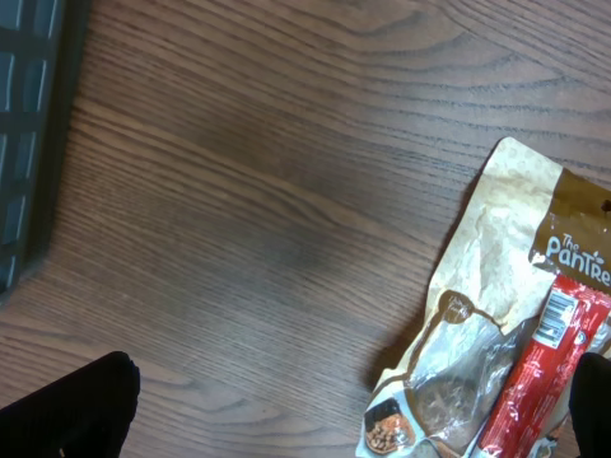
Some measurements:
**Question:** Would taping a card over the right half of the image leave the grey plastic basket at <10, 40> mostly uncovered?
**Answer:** yes

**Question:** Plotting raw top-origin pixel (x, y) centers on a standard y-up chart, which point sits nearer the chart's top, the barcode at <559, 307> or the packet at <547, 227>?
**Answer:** the barcode

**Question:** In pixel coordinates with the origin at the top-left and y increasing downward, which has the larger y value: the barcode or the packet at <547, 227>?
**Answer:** the barcode

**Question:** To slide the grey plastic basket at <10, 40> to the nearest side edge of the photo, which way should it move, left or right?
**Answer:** left

